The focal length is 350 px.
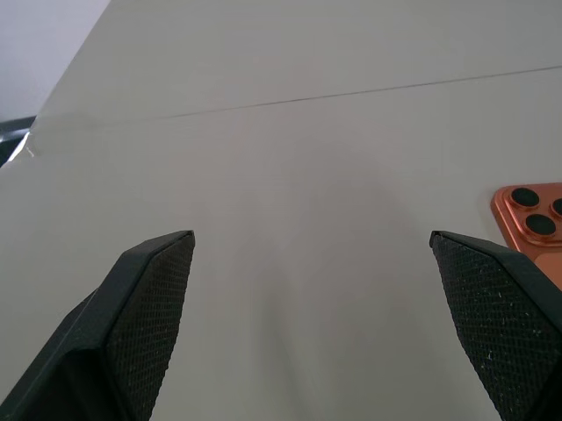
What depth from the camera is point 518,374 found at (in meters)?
0.065

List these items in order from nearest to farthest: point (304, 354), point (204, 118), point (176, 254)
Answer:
1. point (176, 254)
2. point (304, 354)
3. point (204, 118)

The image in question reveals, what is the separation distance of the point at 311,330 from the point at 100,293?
0.116 metres

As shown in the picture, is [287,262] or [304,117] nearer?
[287,262]

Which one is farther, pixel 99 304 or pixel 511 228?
pixel 511 228

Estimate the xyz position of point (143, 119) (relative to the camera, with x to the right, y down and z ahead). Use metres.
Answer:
(-0.130, -0.087, 0.325)

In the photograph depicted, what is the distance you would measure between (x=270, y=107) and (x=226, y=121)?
41 millimetres

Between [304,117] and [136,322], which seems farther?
[304,117]

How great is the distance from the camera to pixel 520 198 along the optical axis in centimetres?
19.3

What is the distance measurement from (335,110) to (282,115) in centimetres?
4.4

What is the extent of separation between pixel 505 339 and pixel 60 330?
84mm

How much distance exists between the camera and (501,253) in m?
0.075

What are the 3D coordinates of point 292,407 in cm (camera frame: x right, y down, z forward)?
(0.4, 7.9, 13.9)

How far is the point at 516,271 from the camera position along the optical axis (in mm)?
69

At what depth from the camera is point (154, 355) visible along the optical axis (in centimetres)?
7.1

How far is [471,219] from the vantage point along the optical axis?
0.665 feet

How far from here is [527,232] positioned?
0.598 ft

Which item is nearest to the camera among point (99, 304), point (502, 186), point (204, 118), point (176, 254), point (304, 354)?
point (99, 304)

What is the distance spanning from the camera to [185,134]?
29.8 cm

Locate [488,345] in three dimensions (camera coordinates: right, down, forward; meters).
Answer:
(0.045, 0.029, 0.074)

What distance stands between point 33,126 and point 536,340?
1.442 feet

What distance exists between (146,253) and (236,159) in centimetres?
19.7

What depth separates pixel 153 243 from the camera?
86 millimetres
